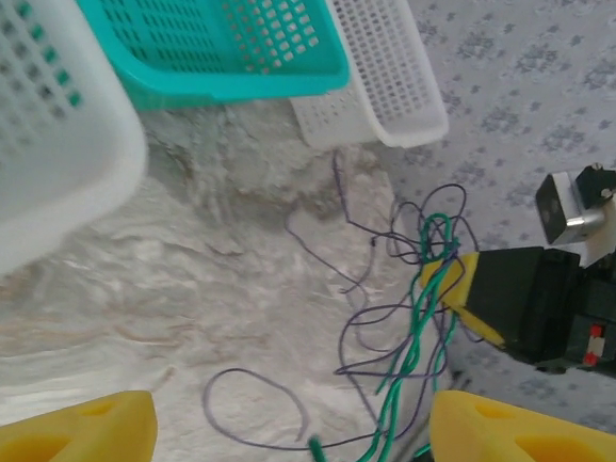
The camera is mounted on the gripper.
(1) Right or left: which direction should I push the white basket at [43, 144] to close its gap with the photo's centre line?
Solution: Right
(2) If the centre marker had to be moved to sit on the teal basket at [178, 52], should the marker go right or left?
Solution: Left
